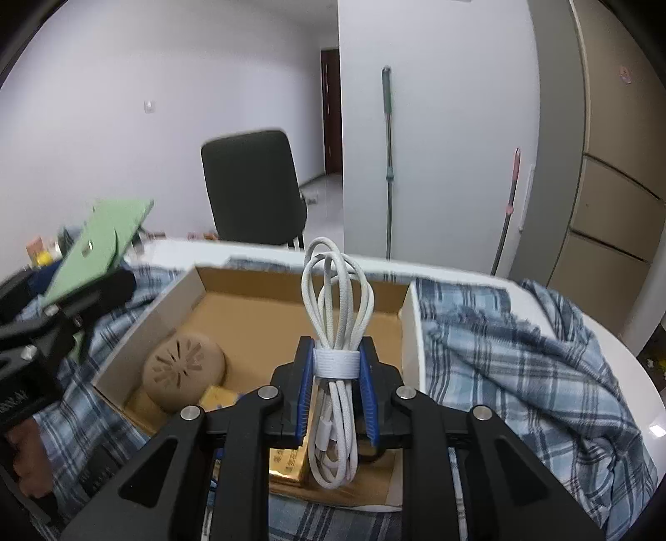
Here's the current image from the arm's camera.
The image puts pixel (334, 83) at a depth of 3.06 m.
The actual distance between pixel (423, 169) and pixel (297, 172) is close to 2.48 m.
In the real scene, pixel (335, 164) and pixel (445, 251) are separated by 3.10 m, point to point.
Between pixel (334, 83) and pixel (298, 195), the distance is 3.25 m.
